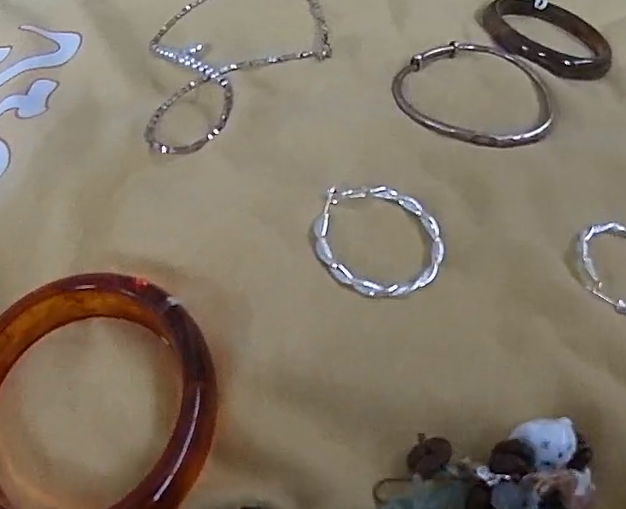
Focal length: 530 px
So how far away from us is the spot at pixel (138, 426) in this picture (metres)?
Approximately 0.113 m

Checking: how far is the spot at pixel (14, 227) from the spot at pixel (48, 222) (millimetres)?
Approximately 14 mm

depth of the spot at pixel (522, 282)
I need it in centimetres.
Approximately 14.3 cm

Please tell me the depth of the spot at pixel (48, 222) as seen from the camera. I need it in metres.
Approximately 0.158 m

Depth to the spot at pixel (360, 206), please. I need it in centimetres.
Approximately 16.1 cm

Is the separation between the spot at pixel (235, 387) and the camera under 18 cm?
Yep

